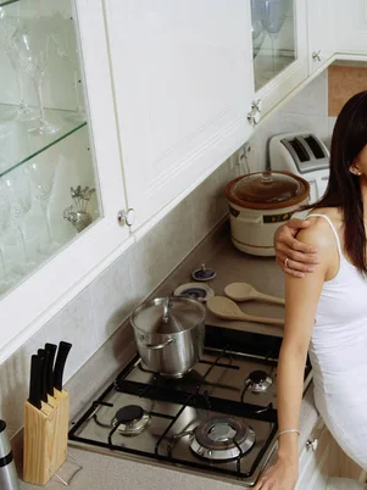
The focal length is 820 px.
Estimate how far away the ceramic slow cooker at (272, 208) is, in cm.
257.2
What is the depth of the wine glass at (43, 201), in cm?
132.6
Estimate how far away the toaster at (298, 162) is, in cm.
294.1
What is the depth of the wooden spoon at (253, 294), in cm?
236.3
